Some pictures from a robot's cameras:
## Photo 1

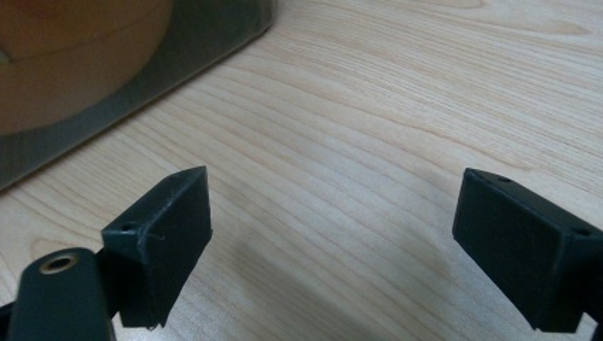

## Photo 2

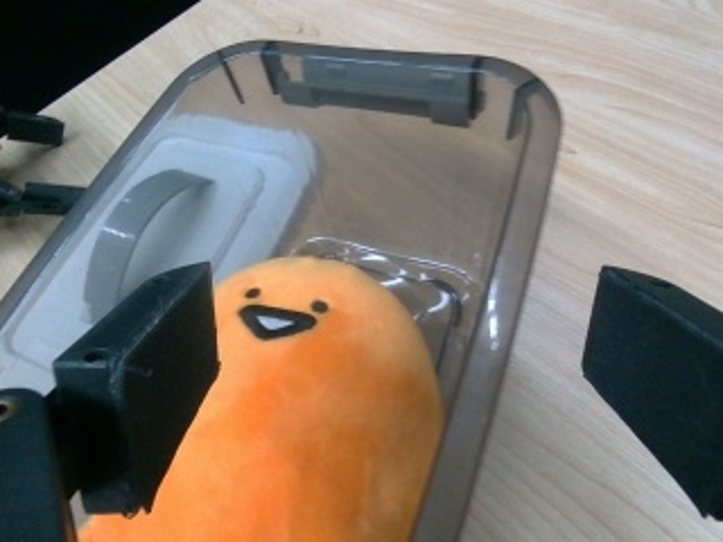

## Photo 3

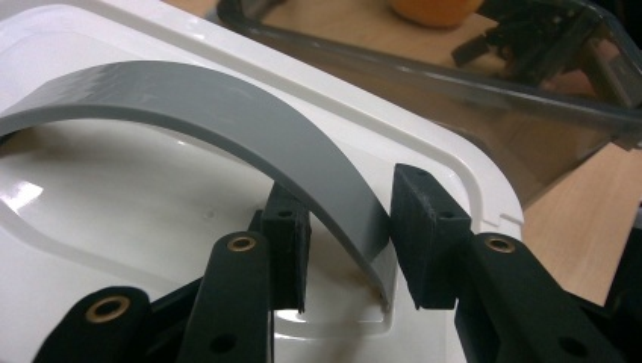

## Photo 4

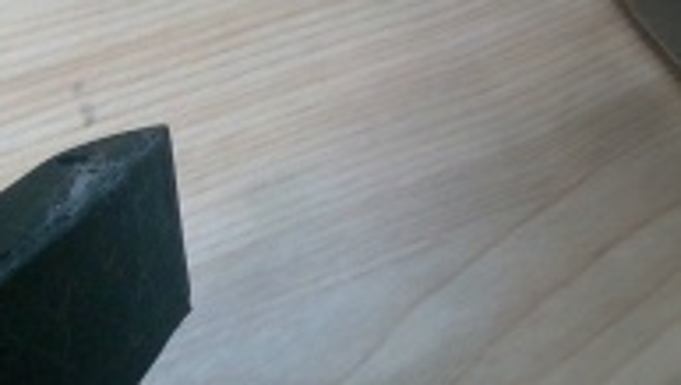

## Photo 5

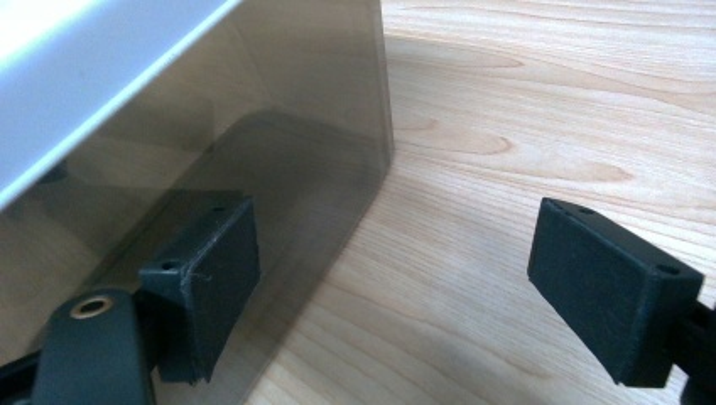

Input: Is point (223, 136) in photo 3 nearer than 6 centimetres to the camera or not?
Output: nope
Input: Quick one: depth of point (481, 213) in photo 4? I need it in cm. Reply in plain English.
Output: From the lens, point (481, 213) in photo 4 is about 14.2 centimetres away.
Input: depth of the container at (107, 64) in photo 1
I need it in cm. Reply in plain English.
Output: The image puts the container at (107, 64) in photo 1 at a depth of 12.1 centimetres.
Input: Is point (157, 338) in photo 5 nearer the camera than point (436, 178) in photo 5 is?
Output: yep
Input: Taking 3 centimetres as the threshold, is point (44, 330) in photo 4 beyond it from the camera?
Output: yep
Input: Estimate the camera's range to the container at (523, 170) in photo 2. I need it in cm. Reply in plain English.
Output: The container at (523, 170) in photo 2 has a depth from the camera of 15.6 centimetres.
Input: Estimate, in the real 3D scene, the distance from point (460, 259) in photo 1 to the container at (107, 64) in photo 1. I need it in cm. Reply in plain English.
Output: Point (460, 259) in photo 1 and the container at (107, 64) in photo 1 are 15.1 centimetres apart.
